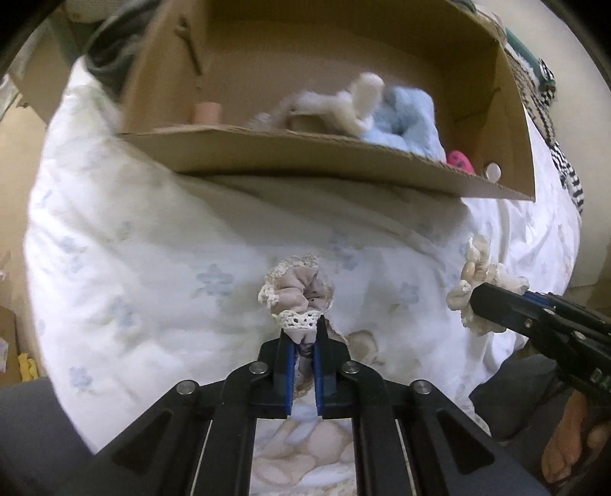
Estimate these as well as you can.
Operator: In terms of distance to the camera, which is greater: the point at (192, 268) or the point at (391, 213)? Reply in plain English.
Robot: Of the point at (192, 268) and the point at (391, 213), the more remote from the camera is the point at (391, 213).
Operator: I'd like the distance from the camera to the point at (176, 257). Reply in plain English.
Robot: Judging by eye, the point at (176, 257) is 14 centimetres from the camera.
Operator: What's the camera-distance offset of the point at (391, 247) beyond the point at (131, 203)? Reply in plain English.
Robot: The distance from the camera to the point at (391, 247) minus the distance to the point at (131, 203) comes out to 4 centimetres.
